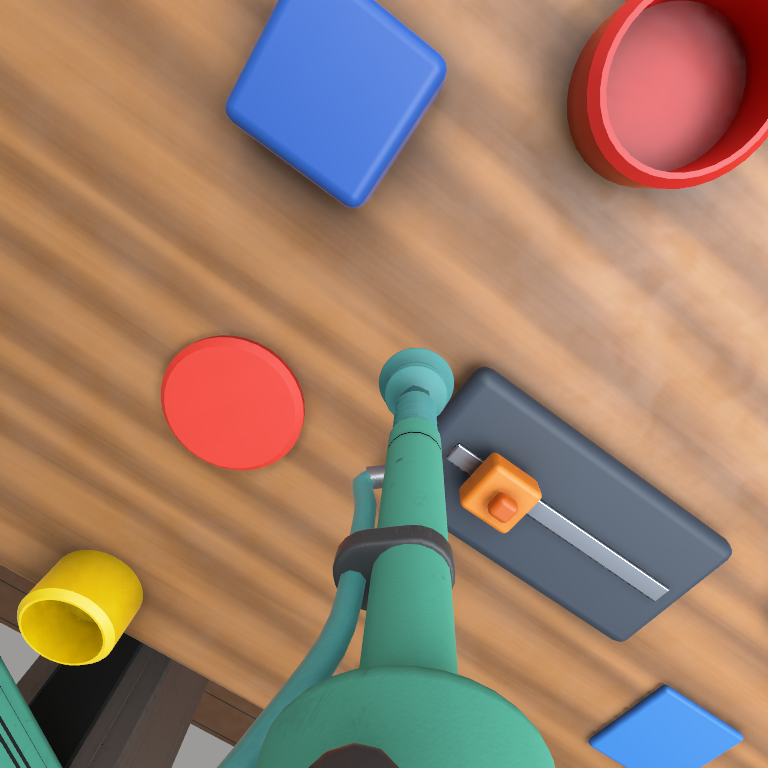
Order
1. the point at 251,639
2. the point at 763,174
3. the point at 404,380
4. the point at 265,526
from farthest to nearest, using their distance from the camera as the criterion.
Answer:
the point at 251,639 > the point at 265,526 > the point at 763,174 > the point at 404,380

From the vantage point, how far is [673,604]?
426mm

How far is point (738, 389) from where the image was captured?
357 millimetres

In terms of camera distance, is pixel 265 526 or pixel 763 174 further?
pixel 265 526

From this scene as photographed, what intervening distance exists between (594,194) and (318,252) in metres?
0.175

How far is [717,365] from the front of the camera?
0.352 meters

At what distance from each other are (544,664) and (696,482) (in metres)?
0.208

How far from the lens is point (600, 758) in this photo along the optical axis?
19.52 inches

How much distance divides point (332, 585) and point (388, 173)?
32.6cm

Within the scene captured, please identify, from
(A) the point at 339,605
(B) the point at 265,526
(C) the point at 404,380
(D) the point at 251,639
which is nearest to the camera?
(A) the point at 339,605

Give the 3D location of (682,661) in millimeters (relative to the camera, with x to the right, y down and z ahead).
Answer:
(254, 236, 447)

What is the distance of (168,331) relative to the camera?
37.1cm

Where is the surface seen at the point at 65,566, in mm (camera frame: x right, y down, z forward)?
(-260, 149, 430)

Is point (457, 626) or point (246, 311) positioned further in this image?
point (457, 626)

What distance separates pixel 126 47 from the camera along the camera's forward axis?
0.309 m

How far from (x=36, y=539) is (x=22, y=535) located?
0.040ft

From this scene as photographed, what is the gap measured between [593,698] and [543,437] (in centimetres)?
28.0

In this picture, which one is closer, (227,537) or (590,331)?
(590,331)

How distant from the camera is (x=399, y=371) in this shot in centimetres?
21.5

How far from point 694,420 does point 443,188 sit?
236mm

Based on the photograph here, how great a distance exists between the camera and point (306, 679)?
94mm

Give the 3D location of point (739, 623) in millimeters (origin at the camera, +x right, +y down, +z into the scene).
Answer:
(289, 195, 428)

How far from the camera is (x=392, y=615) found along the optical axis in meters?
0.097
